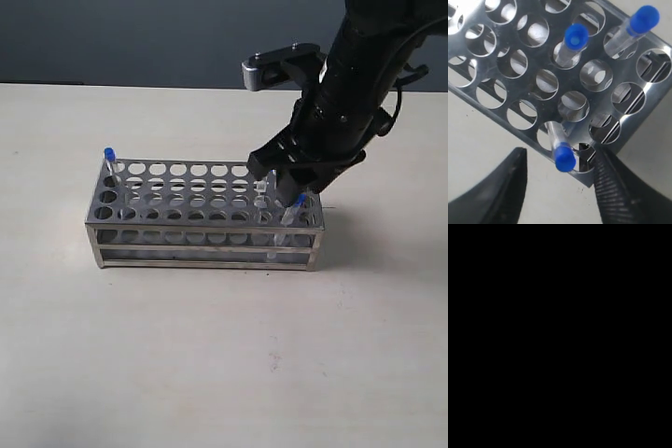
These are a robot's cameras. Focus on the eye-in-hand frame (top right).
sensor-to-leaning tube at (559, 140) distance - 13.8 cm.
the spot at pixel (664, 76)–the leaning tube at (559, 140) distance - 7.9 cm.
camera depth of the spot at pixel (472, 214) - 6.3 cm.
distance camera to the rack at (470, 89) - 16.0 cm.
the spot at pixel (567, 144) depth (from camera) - 13.4 cm.
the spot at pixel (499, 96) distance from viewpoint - 19.6 cm.
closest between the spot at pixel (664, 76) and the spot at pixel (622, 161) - The spot at pixel (664, 76).
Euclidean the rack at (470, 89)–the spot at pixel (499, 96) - 3.8 cm.
